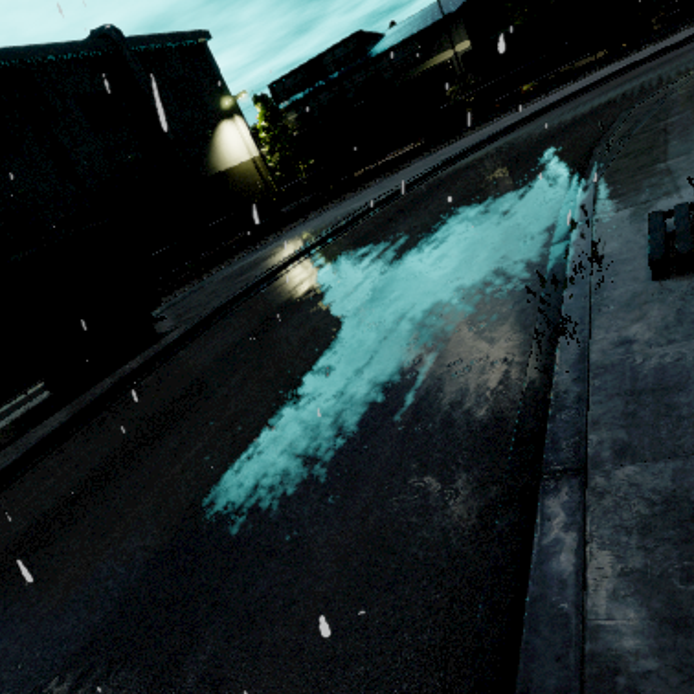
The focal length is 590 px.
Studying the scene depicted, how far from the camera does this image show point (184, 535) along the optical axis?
21.6 ft

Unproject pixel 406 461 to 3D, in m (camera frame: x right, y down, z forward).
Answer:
(0.62, 1.20, 5.92)

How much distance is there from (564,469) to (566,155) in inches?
621

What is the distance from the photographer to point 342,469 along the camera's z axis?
251 inches

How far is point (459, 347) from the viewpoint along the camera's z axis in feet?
26.5

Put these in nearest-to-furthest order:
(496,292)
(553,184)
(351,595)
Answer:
(351,595)
(496,292)
(553,184)

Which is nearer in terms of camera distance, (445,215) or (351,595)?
(351,595)

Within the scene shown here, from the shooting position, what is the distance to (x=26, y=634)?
610cm

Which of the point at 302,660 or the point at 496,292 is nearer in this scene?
the point at 302,660

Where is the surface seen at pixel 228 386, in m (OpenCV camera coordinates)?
(-2.27, 0.82, 11.41)

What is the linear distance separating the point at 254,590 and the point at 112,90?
49.4 metres

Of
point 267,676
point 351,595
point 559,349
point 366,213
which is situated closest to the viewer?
point 267,676

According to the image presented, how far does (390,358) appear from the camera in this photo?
8.88m

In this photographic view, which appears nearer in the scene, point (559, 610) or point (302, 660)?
point (559, 610)

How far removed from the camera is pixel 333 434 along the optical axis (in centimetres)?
732

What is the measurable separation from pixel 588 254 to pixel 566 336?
3034mm

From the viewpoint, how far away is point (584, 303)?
6.83 meters

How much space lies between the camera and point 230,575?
542 cm

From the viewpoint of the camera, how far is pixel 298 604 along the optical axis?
4.59 m

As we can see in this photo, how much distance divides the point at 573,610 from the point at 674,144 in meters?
11.8

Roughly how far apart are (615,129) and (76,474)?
15579 millimetres

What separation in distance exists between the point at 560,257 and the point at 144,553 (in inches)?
292

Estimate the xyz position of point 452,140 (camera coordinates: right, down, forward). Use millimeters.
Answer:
(6815, -12881, 39341)
